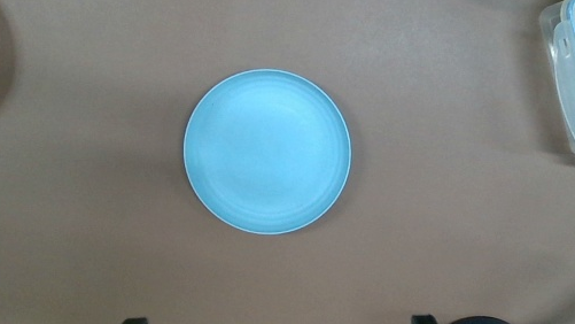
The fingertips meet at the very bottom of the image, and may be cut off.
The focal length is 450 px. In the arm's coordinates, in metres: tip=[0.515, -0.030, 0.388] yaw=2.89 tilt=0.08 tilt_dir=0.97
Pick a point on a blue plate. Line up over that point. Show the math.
Blue plate: pixel (266, 151)
Going straight down, the gripper lands at: (307, 148)
Error right in the picture ≈ -0.051 m
Error up in the picture ≈ -0.003 m
Picture right, in the arm's axes = (cos(yaw), sin(yaw)) = (cos(2.89), sin(2.89)) = (-0.969, 0.249)
Picture up, in the arm's axes = (-sin(yaw), cos(yaw)) = (-0.249, -0.969)
Move = error right · picture right + error up · picture up = -0.051 · (-0.969, 0.249) + (-0.003) · (-0.249, -0.969) = (0.050, -0.010) m
New position = tip + move = (0.515, -0.030) + (0.050, -0.010) = (0.565, -0.040) m
Distance to move = √(0.050² + (-0.010)²) = 0.051 m
Lined up before moving (within 0.02 m)? 0.051 ≥ 0.02, so no
